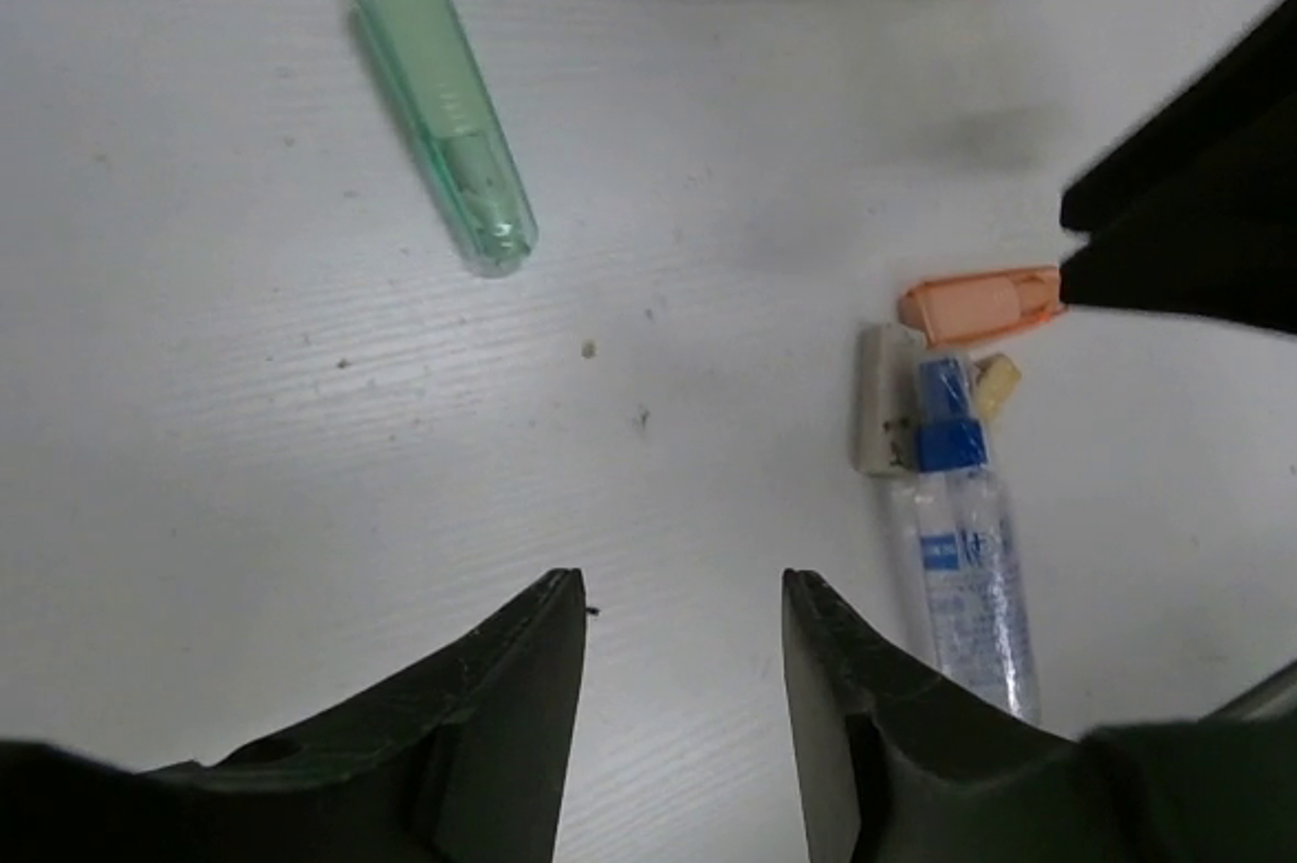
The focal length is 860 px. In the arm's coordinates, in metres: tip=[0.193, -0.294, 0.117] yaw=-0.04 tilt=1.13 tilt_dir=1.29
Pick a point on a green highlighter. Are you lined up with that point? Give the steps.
Green highlighter: at (445, 126)
Going straight down, the gripper lands at: (519, 612)
Gap right in the image ≈ -0.030 m
Gap up in the image ≈ 0.134 m
Image right, in the arm's axes = (cos(yaw), sin(yaw)) = (cos(-0.04), sin(-0.04)) = (0.999, -0.040)
Image up, in the arm's axes = (-sin(yaw), cos(yaw)) = (0.040, 0.999)
Move = gap right * image right + gap up * image up = -0.030 * (0.999, -0.040) + 0.134 * (0.040, 0.999) = (-0.025, 0.135) m
New position = tip + move = (0.193, -0.294) + (-0.025, 0.135) = (0.168, -0.159) m
Distance to move = sqrt((-0.025)^2 + 0.135^2) = 0.137 m
Lined up (within 0.02 m)? 0.137 >= 0.02, so no
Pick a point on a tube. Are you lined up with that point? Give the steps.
Tube: at (969, 580)
Going straight down, the gripper lands at: (519, 612)
Gap right in the image ≈ 0.147 m
Gap up in the image ≈ 0.011 m
Image right, in the arm's axes = (cos(yaw), sin(yaw)) = (cos(-0.04), sin(-0.04)) = (0.999, -0.040)
Image up, in the arm's axes = (-sin(yaw), cos(yaw)) = (0.040, 0.999)
Move = gap right * image right + gap up * image up = 0.147 * (0.999, -0.040) + 0.011 * (0.040, 0.999) = (0.147, 0.005) m
New position = tip + move = (0.193, -0.294) + (0.147, 0.005) = (0.340, -0.289) m
Distance to move = sqrt(0.147^2 + 0.005^2) = 0.147 m
Lined up (within 0.02 m)? 0.147 >= 0.02, so no
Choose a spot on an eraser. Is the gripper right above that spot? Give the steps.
Eraser: at (886, 399)
Going straight down, the gripper lands at: (519, 612)
Gap right in the image ≈ 0.122 m
Gap up in the image ≈ 0.074 m
Image right, in the arm's axes = (cos(yaw), sin(yaw)) = (cos(-0.04), sin(-0.04)) = (0.999, -0.040)
Image up, in the arm's axes = (-sin(yaw), cos(yaw)) = (0.040, 0.999)
Move = gap right * image right + gap up * image up = 0.122 * (0.999, -0.040) + 0.074 * (0.040, 0.999) = (0.125, 0.069) m
New position = tip + move = (0.193, -0.294) + (0.125, 0.069) = (0.318, -0.225) m
Distance to move = sqrt(0.125^2 + 0.069^2) = 0.143 m
Lined up (within 0.02 m)? 0.143 >= 0.02, so no
